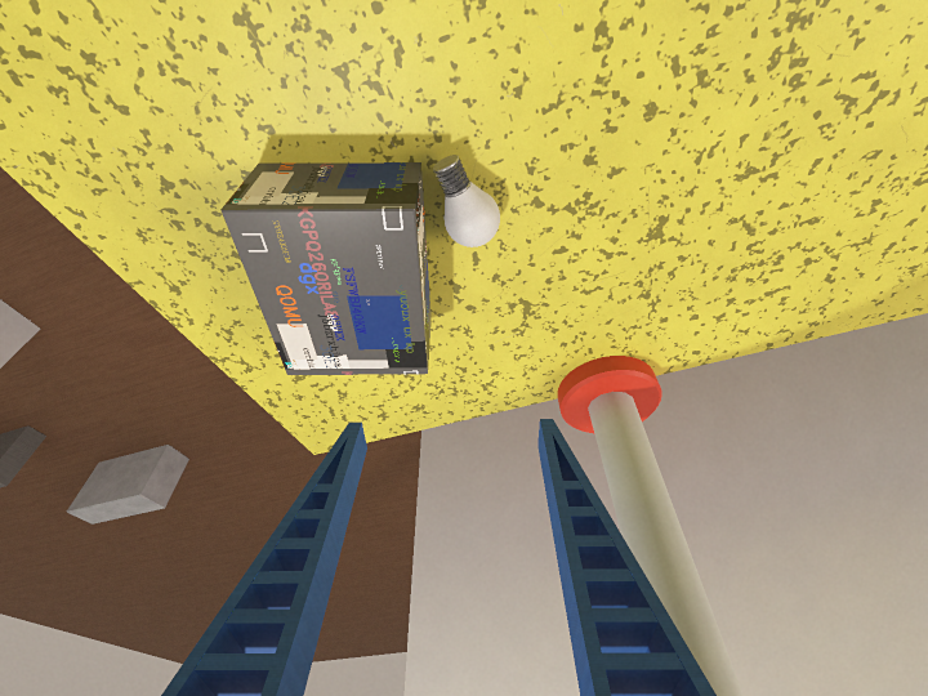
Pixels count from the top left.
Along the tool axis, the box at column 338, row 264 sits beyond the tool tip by 0.15 metres.
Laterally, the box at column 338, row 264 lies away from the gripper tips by 0.07 metres to the left.
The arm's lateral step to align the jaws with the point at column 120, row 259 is 0.24 metres to the left.
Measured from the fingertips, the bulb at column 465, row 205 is 0.18 metres away.
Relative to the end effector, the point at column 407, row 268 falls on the left.
